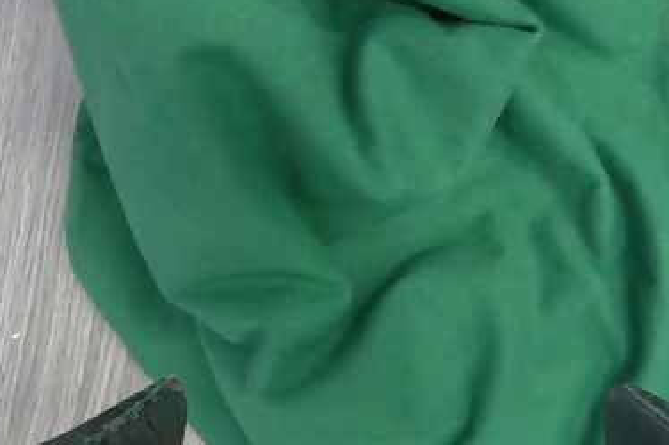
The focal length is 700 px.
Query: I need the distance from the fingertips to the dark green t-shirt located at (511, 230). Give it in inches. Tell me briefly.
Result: Estimated at 5.7 in.
